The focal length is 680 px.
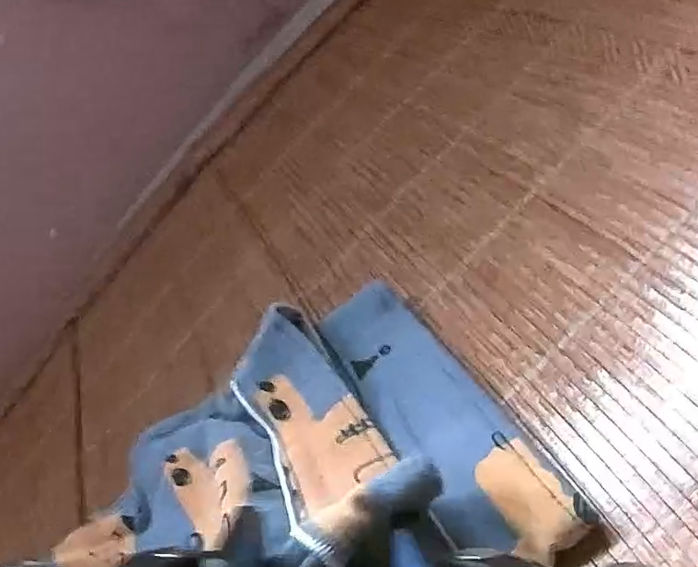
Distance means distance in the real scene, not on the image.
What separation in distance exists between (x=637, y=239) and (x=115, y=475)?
0.839 feet

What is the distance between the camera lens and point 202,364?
314mm

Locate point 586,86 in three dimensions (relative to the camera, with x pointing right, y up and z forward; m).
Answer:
(0.088, 0.075, 0.241)

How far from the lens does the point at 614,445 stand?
0.499 feet

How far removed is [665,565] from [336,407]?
0.363 ft

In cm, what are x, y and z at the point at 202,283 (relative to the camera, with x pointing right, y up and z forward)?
(-7.8, 0.1, 36.5)

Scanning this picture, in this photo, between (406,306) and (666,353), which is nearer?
(666,353)

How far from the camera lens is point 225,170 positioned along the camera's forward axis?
44.1 centimetres

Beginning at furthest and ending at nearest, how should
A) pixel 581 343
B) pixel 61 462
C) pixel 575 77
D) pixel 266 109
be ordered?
pixel 266 109 → pixel 61 462 → pixel 575 77 → pixel 581 343

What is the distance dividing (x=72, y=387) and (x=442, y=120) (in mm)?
288

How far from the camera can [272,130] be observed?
42.7 centimetres

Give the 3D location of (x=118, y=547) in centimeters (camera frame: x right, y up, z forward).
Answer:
(-9.6, -10.7, 25.9)

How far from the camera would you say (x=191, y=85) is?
20.87 inches

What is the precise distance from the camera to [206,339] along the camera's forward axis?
0.33 metres

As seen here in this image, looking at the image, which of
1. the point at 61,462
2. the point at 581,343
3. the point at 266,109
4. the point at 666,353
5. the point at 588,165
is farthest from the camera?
the point at 266,109

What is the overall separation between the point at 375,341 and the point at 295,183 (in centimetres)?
15.1

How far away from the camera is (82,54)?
0.49 meters

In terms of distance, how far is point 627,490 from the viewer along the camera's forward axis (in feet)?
0.47

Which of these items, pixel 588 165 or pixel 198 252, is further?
pixel 198 252

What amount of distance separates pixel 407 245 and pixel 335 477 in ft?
0.33

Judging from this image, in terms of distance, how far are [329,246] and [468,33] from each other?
5.28 inches

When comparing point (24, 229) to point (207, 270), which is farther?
point (24, 229)

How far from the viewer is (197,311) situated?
0.35 meters
